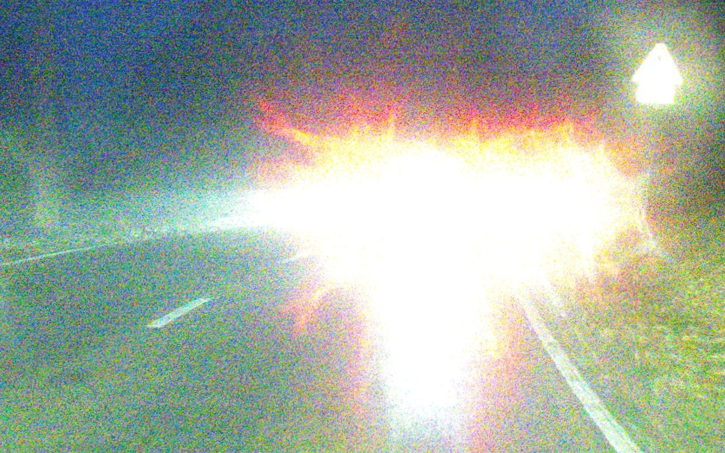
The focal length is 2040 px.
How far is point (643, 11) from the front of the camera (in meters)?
34.4

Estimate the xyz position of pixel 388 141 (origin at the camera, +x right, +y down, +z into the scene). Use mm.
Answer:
(331, -1068, 25756)

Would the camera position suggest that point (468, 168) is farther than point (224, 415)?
Yes

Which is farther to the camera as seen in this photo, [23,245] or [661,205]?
[661,205]

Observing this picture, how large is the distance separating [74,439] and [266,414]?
1574 mm

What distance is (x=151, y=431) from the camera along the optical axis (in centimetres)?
1131

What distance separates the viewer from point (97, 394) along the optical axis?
512 inches

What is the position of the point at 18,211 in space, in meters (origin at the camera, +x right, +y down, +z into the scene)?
(-4.74, -0.21, 28.13)

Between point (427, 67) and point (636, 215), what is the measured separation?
392cm

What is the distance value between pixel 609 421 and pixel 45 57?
3783cm

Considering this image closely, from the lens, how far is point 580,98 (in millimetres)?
34589

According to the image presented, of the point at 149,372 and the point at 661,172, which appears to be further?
the point at 661,172

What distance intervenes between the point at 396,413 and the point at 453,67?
13850mm

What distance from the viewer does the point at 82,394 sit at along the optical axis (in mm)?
12877

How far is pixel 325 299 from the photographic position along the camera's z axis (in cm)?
2579

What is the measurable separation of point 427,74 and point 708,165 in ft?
32.8

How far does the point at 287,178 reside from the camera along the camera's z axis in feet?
84.7

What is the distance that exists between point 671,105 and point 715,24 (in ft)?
5.01

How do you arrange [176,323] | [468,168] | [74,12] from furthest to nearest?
1. [74,12]
2. [468,168]
3. [176,323]

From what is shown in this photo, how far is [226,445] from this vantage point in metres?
10.8

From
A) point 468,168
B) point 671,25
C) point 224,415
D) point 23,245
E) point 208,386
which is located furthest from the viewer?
point 671,25

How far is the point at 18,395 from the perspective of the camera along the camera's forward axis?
510 inches

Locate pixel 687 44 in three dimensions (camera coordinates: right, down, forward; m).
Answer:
(5.48, -3.04, 34.33)
